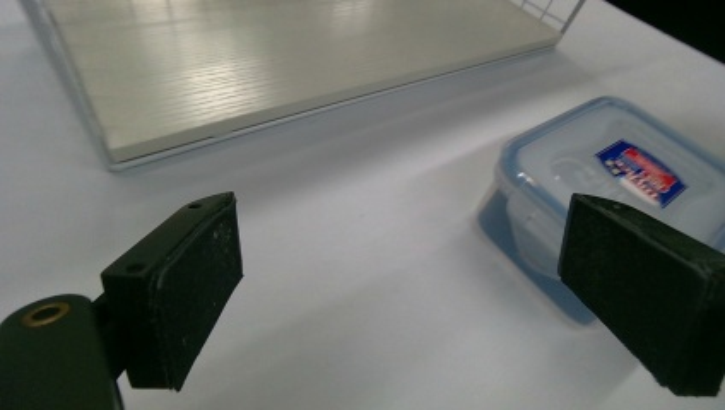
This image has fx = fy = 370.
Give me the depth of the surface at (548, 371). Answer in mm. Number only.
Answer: 162
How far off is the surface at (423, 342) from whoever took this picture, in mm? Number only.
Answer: 159
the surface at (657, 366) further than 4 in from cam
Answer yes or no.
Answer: no
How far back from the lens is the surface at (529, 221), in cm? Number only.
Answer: 16.1
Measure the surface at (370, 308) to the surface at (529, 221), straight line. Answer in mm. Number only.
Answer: 79
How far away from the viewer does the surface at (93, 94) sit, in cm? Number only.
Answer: 19.3
